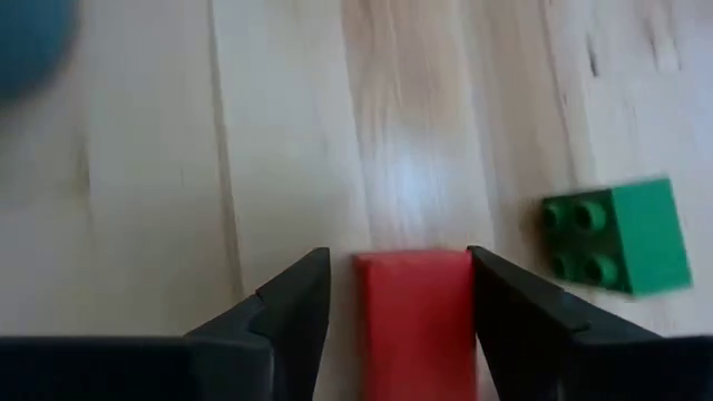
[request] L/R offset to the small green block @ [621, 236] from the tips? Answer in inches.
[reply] Right: 2.4 inches.
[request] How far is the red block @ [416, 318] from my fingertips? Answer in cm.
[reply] Roughly 2.2 centimeters.
